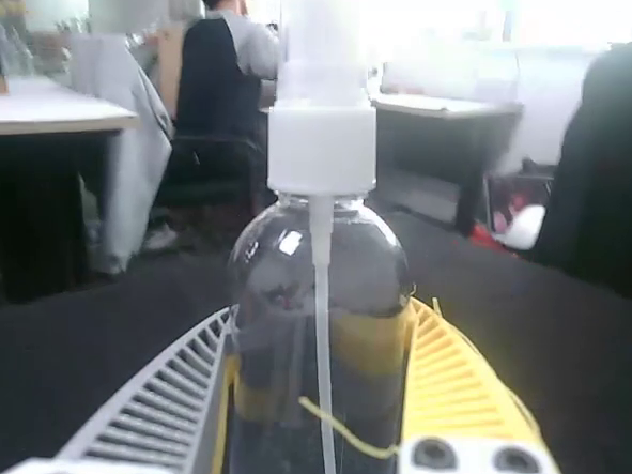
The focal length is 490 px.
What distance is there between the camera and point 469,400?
0.09 m

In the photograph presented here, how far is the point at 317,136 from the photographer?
0.313 ft

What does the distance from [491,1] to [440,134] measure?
0.76m

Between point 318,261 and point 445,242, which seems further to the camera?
point 445,242

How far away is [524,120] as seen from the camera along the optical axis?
2.21 m

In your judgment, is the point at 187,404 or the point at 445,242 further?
the point at 445,242

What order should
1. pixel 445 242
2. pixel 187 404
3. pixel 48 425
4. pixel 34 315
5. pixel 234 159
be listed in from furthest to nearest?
pixel 234 159 > pixel 445 242 > pixel 34 315 > pixel 48 425 > pixel 187 404

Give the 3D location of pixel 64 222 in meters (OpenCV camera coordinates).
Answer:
(-0.732, -0.044, 1.412)

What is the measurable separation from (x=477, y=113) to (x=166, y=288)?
2.02m

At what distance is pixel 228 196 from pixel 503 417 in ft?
5.41

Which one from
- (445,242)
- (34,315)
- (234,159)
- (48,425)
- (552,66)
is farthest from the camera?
(552,66)

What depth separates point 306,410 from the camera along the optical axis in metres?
0.10

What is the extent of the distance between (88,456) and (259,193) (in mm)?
1627

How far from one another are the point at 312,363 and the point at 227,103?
5.612 ft

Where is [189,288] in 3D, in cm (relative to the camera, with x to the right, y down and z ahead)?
(-10.2, 4.2, 39.3)

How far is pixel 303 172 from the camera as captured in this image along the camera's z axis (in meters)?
0.10

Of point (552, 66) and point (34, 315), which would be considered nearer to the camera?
point (34, 315)

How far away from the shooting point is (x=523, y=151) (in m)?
2.23

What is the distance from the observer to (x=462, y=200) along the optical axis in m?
2.23

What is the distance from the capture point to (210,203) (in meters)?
1.70

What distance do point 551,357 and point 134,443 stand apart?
1.065ft

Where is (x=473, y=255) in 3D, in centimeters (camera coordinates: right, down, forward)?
(16.3, 1.9, 50.3)

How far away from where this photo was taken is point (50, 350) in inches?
11.95
